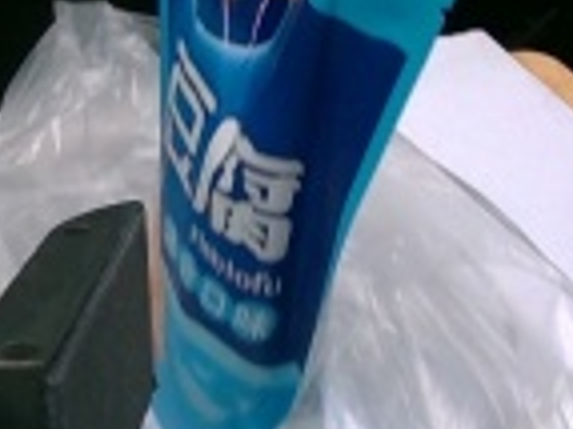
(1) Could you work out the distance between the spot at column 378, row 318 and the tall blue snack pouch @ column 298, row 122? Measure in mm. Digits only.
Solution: 182
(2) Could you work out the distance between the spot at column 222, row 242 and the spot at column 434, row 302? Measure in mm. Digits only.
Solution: 161
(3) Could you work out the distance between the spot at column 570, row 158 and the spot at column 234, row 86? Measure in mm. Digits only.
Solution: 334
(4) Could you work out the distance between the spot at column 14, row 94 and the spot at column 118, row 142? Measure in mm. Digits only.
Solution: 48
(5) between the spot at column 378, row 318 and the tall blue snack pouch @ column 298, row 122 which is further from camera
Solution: spot at column 378, row 318
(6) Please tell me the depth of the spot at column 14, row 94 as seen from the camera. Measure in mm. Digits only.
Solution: 373
